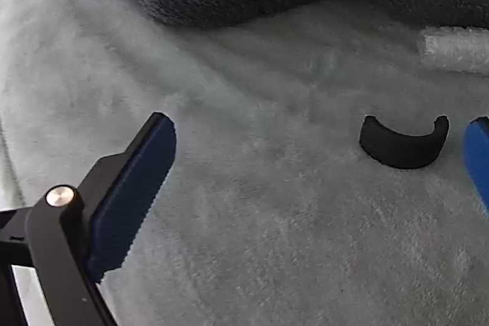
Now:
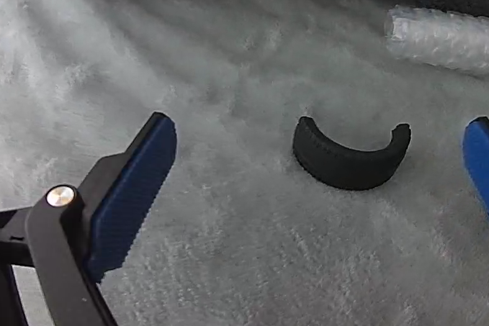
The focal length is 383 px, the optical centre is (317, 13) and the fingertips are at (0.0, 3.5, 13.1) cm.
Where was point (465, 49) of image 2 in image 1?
[483, 57]
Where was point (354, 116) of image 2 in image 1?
[403, 115]
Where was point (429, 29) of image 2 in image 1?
[453, 43]
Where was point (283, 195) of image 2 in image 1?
[359, 177]
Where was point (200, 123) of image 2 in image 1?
[287, 130]
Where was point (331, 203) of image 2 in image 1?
[395, 179]
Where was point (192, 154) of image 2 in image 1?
[285, 153]
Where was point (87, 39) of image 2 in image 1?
[177, 72]
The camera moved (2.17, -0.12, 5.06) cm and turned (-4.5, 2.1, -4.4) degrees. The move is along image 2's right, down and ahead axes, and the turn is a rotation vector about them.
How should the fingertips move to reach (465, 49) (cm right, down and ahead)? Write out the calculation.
In image 1: (483, 57)
Lens distortion: too large to triangulate
Depth by eye ≈ 19.0 cm
Right of the camera ≈ 7.8 cm
Down from the camera ≈ 1.9 cm
Offset = (right, down, depth) − fingertips = (7.8, 1.9, 19.0) − (0.0, 3.5, 13.1) = (7.8, -1.6, 5.9) cm
Would the fingertips close on that exact spot? no
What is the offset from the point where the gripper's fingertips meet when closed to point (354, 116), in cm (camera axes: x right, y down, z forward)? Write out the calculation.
In image 1: (403, 115)
Lens distortion: too large to triangulate
Depth by eye ≈ 17.3 cm
Right of the camera ≈ 1.7 cm
Down from the camera ≈ 4.8 cm
Offset = (right, down, depth) − fingertips = (1.7, 4.8, 17.3) − (0.0, 3.5, 13.1) = (1.7, 1.3, 4.2) cm
Would the fingertips close on that exact spot? no
